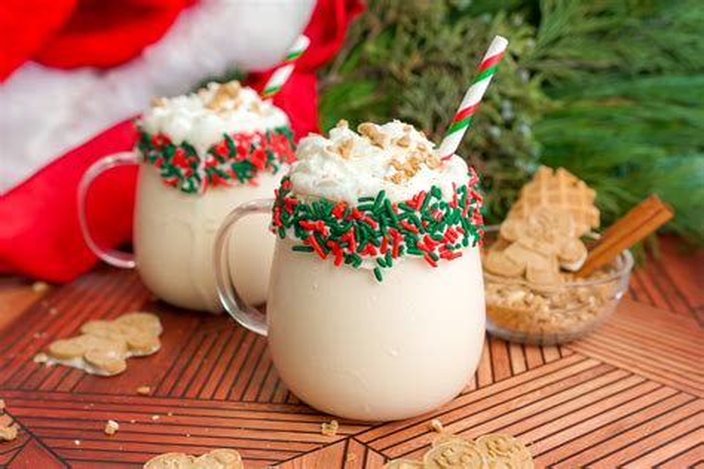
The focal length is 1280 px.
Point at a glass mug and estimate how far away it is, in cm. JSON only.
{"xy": [361, 328], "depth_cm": 54.5}
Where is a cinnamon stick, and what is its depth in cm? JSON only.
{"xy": [627, 233], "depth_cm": 66.3}
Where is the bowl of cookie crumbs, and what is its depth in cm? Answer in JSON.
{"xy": [548, 264], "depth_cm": 65.0}
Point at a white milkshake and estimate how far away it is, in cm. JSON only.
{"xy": [372, 273], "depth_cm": 54.0}
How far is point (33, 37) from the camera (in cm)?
71.1
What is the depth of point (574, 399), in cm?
59.7
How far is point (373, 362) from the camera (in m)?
0.549
